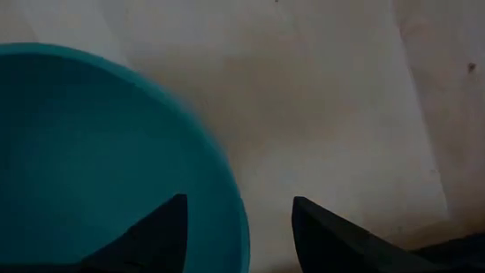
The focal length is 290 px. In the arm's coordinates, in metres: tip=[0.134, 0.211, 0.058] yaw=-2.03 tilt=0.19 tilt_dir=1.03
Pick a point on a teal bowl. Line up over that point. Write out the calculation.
Teal bowl: pixel (58, 168)
Spot straight below the gripper: (250, 150)
Offset right in the picture ≈ -0.115 m
Offset up in the picture ≈ -0.010 m
Picture right, in the arm's axes = (cos(yaw), sin(yaw)) = (cos(-2.03), sin(-2.03)) = (-0.443, -0.896)
Picture up, in the arm's axes = (-sin(yaw), cos(yaw)) = (0.896, -0.443)
Move = offset right × picture right + offset up × picture up = -0.115 × (-0.443, -0.896) + (-0.010) × (0.896, -0.443) = (0.042, 0.107) m
Target = tip + move = (0.134, 0.211) + (0.042, 0.107) = (0.176, 0.318) m
Length of the move = √(0.042² + 0.107²) = 0.115 m
Lined up to begin with (within 0.02 m)? 0.115 ≥ 0.02, so no
